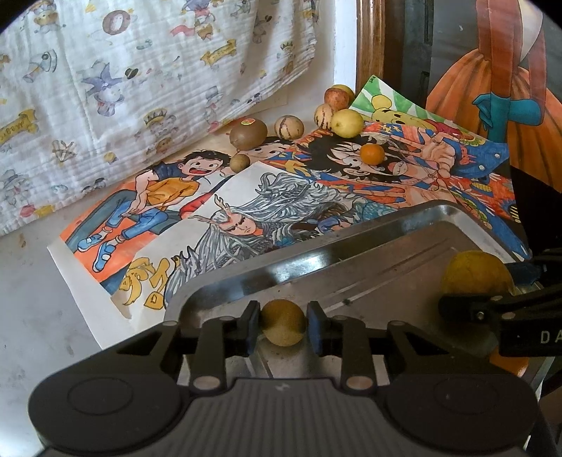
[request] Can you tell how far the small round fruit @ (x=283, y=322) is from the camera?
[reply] 13.9 centimeters.
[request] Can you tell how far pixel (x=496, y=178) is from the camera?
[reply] 30.9 centimeters.
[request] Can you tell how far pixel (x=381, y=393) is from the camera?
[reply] 5.5 centimeters.
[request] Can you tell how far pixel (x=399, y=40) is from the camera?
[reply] 57.2 centimeters.
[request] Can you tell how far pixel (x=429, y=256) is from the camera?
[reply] 20.9 centimeters.
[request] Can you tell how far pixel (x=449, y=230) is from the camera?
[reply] 23.1 centimeters.
